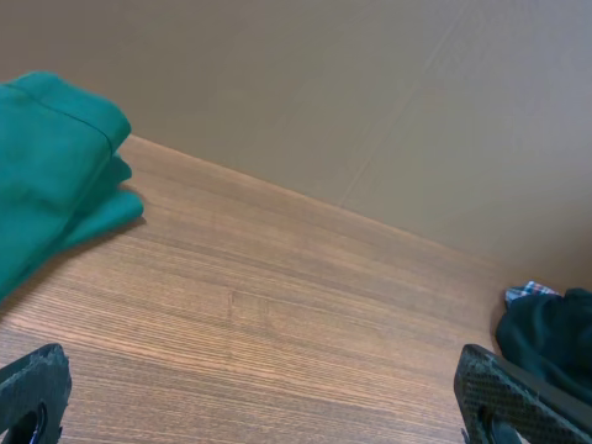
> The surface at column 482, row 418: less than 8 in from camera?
Yes.
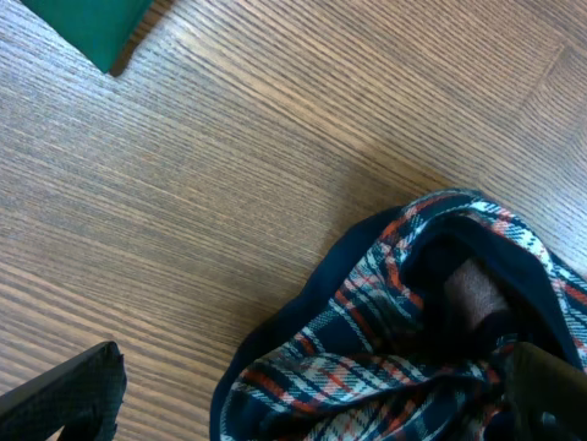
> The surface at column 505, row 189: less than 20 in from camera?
Yes.
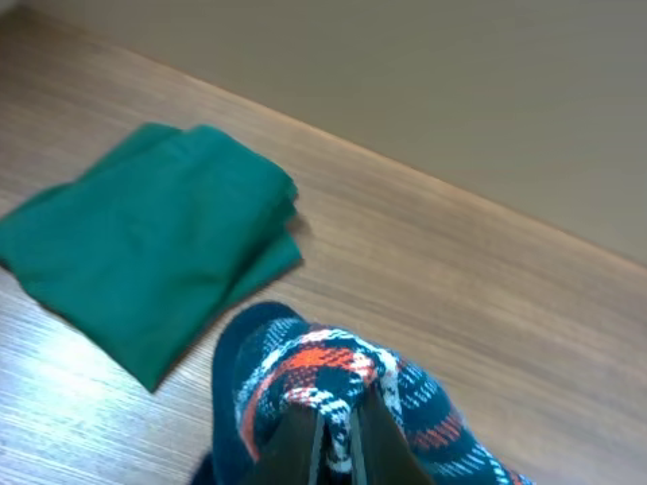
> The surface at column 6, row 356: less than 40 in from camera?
Yes.
